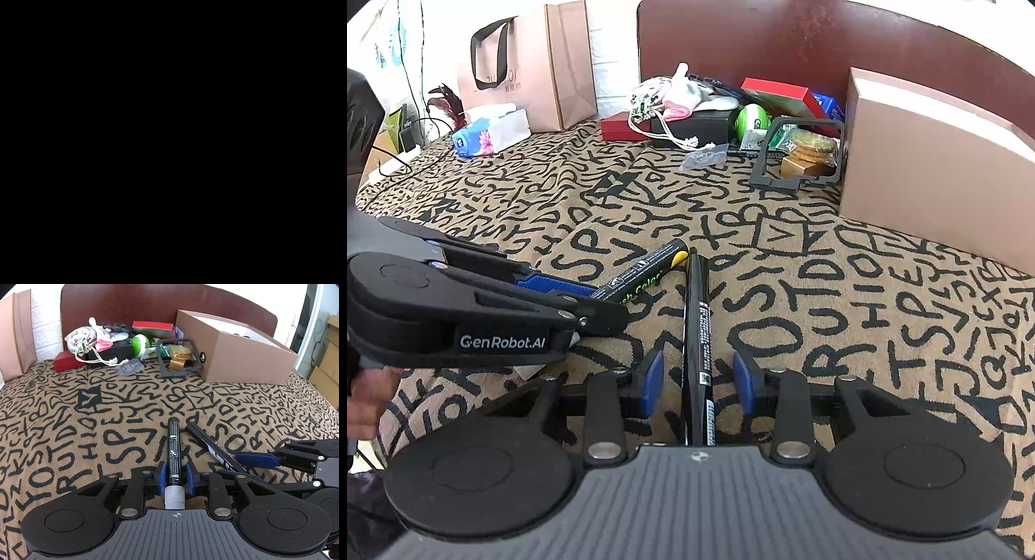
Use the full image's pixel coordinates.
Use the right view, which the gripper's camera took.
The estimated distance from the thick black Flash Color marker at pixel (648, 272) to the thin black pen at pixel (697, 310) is 1.8 in.
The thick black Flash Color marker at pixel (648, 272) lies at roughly 7.9 in from the camera.
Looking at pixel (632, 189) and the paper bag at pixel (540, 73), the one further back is the paper bag at pixel (540, 73).
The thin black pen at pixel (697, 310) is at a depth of 6.9 in.
